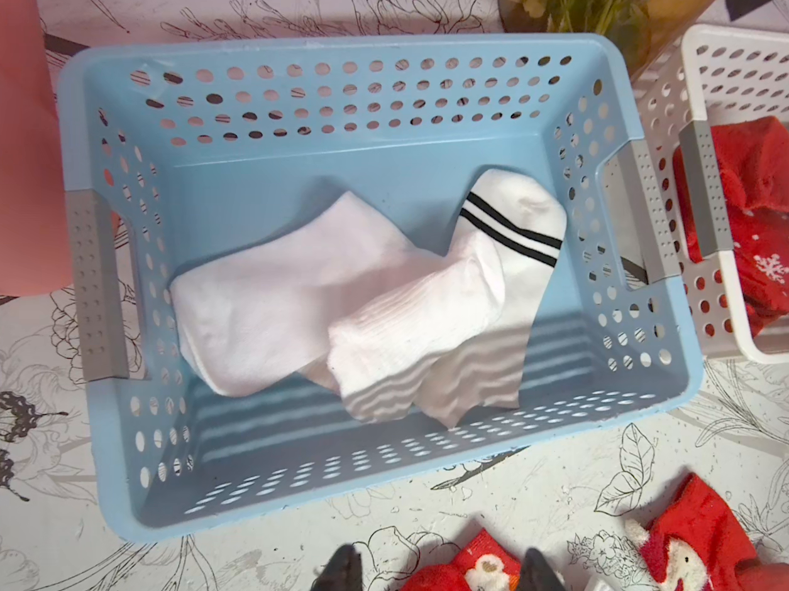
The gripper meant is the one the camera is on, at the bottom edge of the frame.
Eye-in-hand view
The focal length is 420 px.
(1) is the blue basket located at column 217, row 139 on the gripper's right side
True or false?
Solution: False.
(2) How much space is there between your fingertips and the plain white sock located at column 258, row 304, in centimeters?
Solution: Approx. 20.6 cm.
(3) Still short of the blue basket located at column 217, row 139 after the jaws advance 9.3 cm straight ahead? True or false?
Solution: True.
